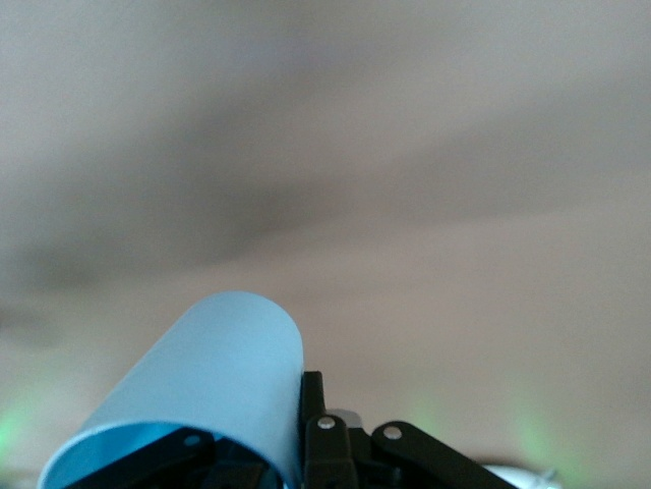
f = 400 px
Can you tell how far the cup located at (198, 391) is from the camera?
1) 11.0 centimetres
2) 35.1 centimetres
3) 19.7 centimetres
1

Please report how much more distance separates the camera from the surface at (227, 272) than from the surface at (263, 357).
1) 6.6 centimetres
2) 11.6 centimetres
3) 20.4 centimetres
3

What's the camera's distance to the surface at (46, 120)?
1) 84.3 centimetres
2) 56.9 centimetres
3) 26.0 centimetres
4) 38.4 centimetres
3

